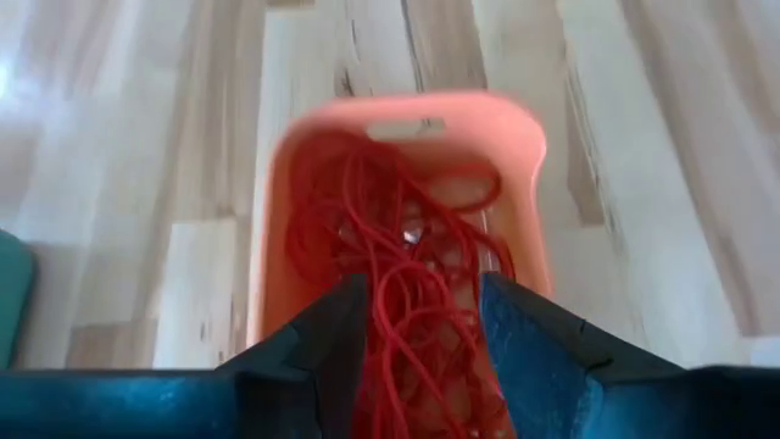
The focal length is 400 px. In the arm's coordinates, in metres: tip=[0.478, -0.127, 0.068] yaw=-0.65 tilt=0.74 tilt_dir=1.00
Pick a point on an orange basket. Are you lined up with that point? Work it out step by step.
Orange basket: at (491, 133)
Where the gripper would land if it went straight down: (429, 319)
Offset right in the picture ~ 0.028 m
Offset up in the picture ~ 0.070 m
Picture right, in the arm's axes = (cos(yaw), sin(yaw)) = (cos(-0.65), sin(-0.65)) = (0.796, -0.605)
Picture up, in the arm's axes = (-sin(yaw), cos(yaw)) = (0.605, 0.796)
Move = offset right * picture right + offset up * picture up = 0.028 * (0.796, -0.605) + 0.070 * (0.605, 0.796) = (0.065, 0.039) m
New position = tip + move = (0.478, -0.127) + (0.065, 0.039) = (0.543, -0.088) m
Length of the move = sqrt(0.065**2 + 0.039**2) = 0.076 m
Lined up (within 0.02 m)? 0.076 >= 0.02, so no
